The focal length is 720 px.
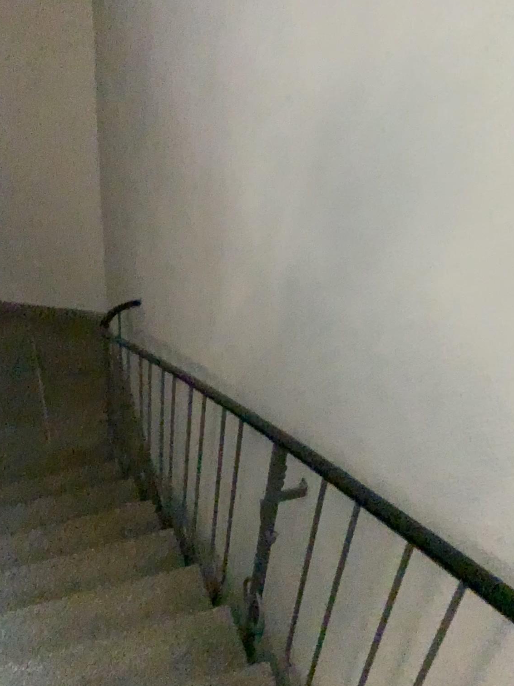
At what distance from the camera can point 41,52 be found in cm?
453

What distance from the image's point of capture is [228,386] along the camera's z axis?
265cm

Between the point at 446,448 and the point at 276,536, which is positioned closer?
the point at 446,448

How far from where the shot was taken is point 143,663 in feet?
7.47

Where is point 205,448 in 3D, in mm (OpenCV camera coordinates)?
(-222, 447, 3078)

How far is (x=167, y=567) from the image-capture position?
292cm

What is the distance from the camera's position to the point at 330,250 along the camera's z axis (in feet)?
5.54

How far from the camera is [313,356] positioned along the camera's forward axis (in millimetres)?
1867

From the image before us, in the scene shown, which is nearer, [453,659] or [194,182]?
[453,659]

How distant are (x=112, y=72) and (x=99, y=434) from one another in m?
2.21

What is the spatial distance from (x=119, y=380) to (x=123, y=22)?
1.88 metres

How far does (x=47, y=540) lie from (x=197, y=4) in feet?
7.52

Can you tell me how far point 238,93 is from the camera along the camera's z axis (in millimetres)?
2139

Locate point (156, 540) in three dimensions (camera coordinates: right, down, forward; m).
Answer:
(-0.44, 0.87, 3.21)

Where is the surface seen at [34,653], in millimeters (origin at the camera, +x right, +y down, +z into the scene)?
(-736, 1024, 2387)

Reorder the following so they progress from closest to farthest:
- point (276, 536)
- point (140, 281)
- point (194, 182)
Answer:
point (276, 536), point (194, 182), point (140, 281)

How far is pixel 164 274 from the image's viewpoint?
3.43m

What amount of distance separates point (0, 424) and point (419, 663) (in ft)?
12.6

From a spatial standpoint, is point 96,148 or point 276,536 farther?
point 96,148

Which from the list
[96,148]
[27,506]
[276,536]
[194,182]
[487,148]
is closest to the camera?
[487,148]

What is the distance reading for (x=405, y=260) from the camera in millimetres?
1376

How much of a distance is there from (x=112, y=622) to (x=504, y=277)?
1.98m

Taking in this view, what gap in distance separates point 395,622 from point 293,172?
3.57 ft
